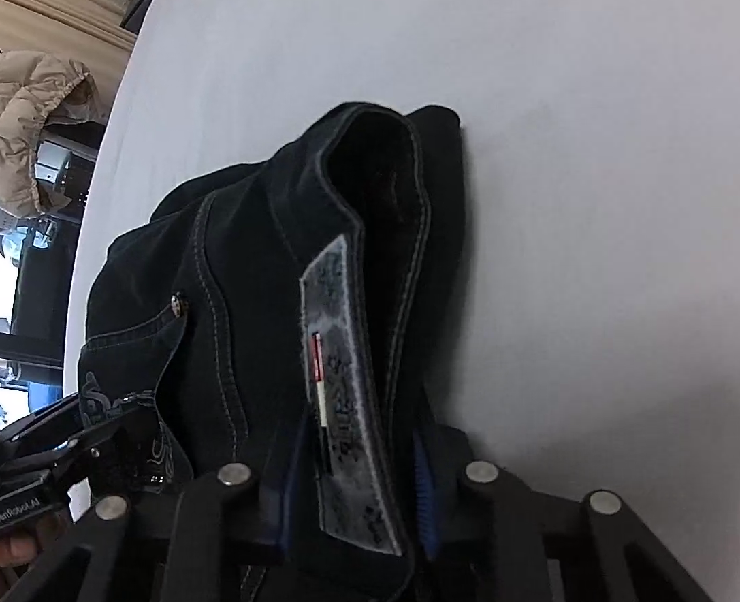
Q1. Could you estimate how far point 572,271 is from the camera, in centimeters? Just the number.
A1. 12

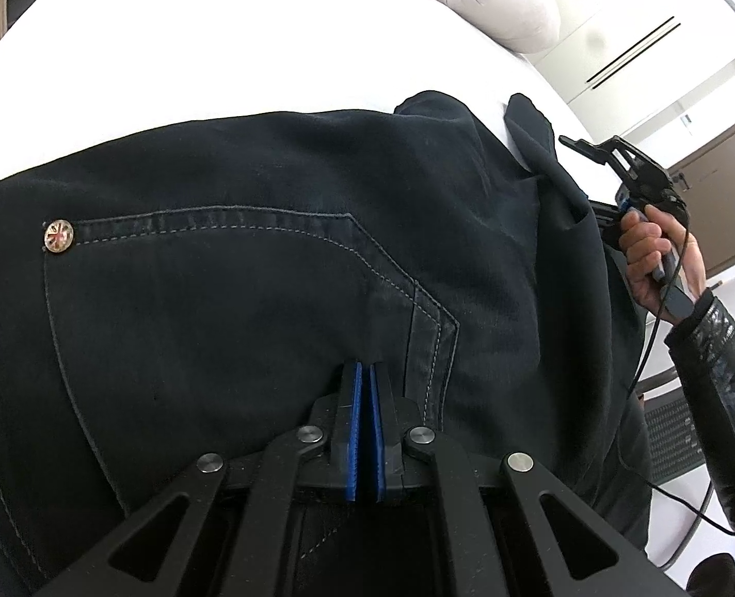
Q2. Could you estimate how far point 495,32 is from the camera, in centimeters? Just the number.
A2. 72

